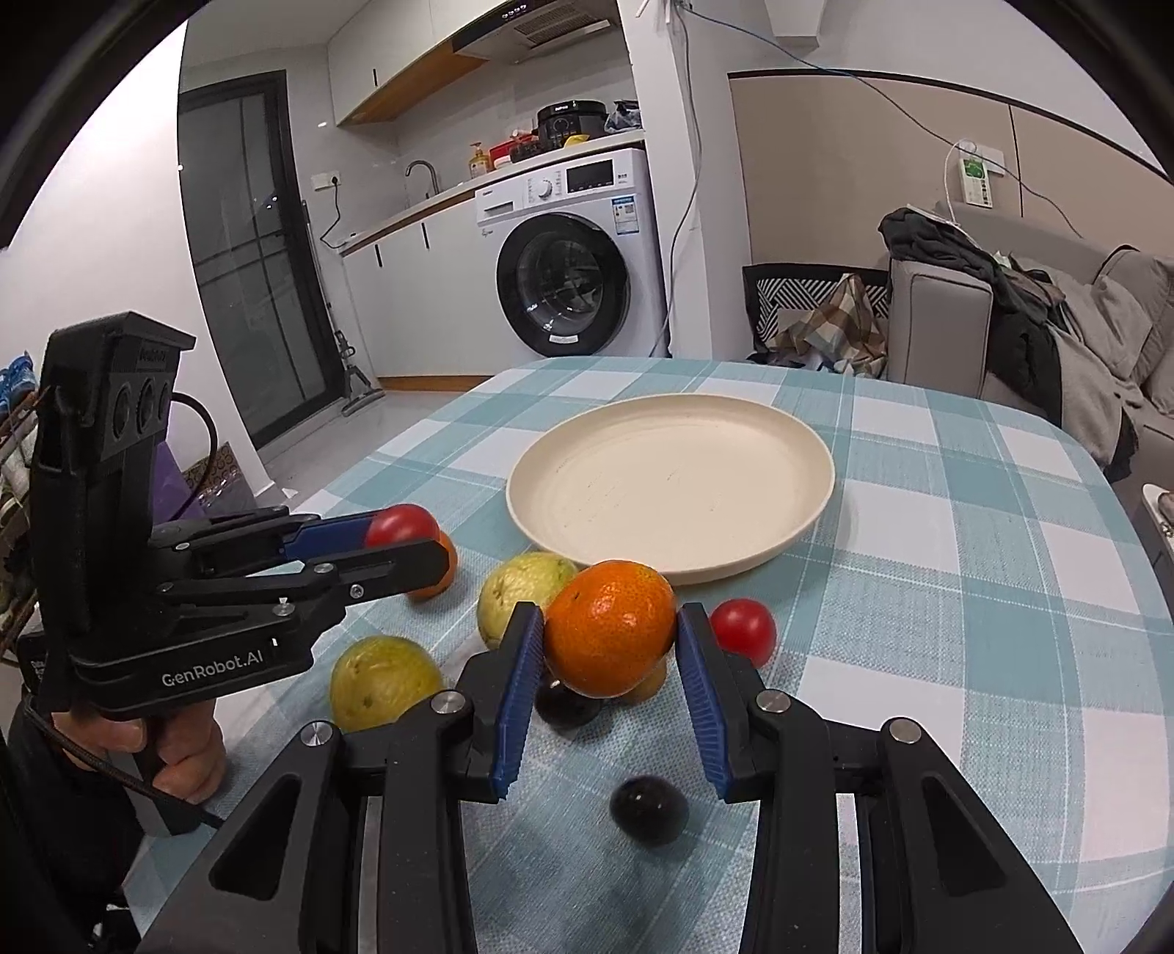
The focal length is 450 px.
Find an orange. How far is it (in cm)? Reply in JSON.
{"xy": [613, 621], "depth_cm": 10.8}
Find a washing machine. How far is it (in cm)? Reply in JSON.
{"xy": [569, 233], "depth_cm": 111.1}
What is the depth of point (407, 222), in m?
1.502
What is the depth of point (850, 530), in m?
0.229
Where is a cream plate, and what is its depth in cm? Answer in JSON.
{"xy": [698, 488], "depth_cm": 27.8}
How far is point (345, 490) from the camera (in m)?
0.366
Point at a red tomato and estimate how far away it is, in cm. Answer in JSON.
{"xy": [743, 624], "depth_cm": 15.8}
